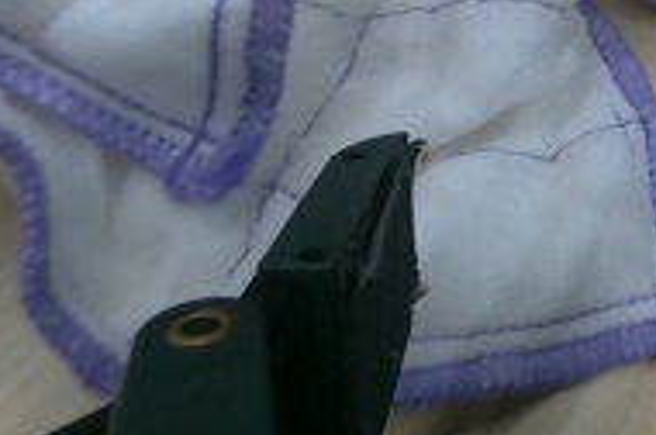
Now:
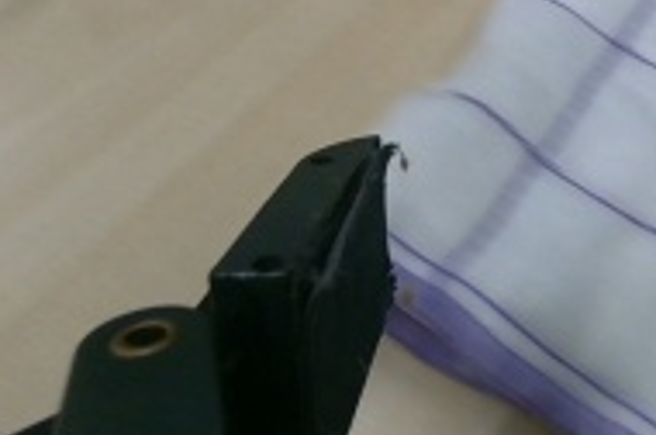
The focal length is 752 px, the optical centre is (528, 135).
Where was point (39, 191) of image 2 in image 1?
out of view
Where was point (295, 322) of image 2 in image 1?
on the gripper
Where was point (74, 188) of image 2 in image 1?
out of view
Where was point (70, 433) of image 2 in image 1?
on the gripper
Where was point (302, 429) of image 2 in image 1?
on the gripper
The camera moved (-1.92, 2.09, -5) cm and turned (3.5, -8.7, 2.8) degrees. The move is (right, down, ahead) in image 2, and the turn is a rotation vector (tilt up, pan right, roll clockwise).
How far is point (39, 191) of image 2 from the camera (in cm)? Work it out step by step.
Same point in image 1: out of view, so can't triangulate
Depth ≈ 17.9 cm
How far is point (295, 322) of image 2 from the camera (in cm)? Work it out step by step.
Same point in image 1: it moves with the camera, so can't triangulate
Depth ≈ 6.6 cm
